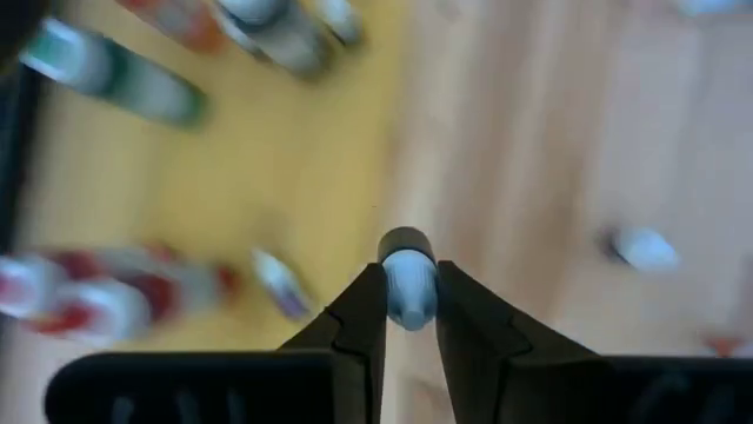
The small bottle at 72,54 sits 7.3 in from the camera.
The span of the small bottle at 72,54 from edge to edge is 1.2 in.
